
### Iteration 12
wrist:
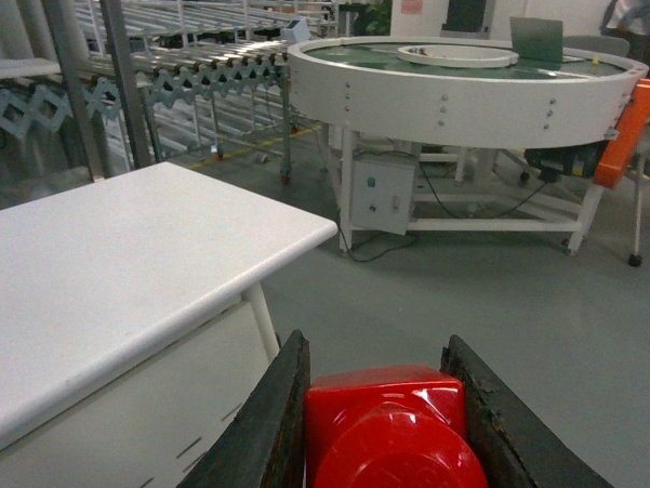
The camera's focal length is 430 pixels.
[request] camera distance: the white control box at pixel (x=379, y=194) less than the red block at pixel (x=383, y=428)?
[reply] No
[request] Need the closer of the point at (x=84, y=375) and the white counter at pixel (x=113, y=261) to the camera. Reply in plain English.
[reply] The point at (x=84, y=375) is closest.
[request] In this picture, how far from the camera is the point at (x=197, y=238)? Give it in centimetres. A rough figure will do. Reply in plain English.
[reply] Roughly 68 centimetres.
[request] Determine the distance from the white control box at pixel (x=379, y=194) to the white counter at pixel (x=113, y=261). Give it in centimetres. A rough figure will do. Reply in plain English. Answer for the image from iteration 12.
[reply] Looks like 134 centimetres.

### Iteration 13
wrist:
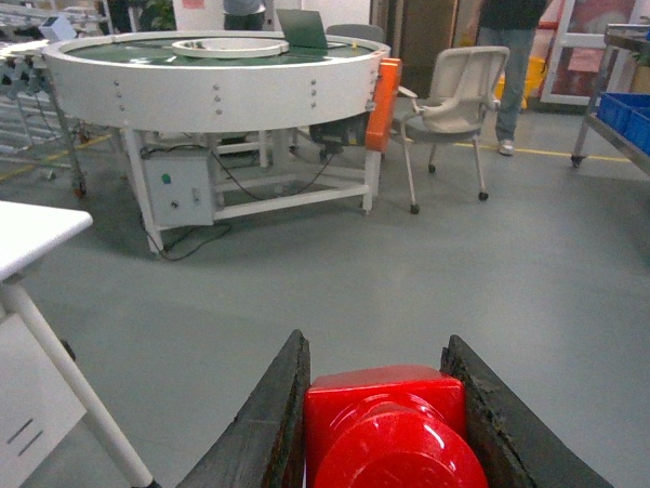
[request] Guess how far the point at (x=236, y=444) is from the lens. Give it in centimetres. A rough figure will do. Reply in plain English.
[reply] Roughly 6 centimetres from the viewpoint.

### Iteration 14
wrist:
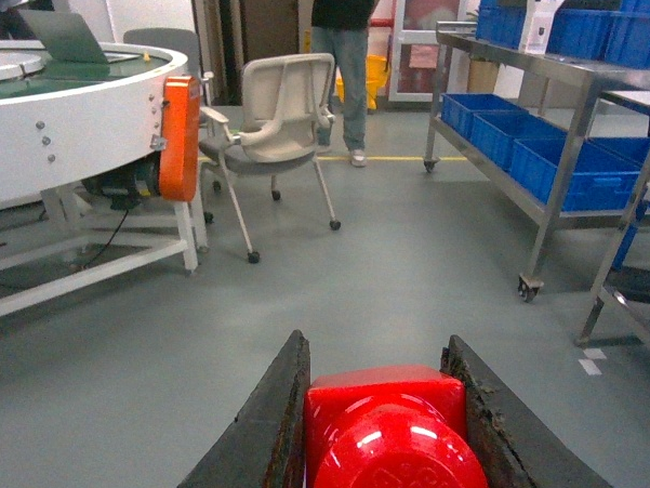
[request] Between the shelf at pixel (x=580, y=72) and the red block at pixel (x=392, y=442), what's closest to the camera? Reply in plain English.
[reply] the red block
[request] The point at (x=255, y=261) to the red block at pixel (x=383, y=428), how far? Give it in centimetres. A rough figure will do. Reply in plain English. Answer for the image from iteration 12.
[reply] Just about 56 centimetres.
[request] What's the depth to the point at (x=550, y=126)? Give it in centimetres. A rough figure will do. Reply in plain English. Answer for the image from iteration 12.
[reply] The depth is 156 centimetres.
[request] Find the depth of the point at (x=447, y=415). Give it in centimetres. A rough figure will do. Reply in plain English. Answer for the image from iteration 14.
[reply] Maybe 8 centimetres.
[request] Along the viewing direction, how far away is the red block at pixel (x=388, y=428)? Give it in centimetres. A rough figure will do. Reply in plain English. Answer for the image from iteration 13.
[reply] I'd say 7 centimetres.
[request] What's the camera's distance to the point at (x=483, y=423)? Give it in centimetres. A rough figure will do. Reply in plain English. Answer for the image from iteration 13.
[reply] It's about 7 centimetres away.
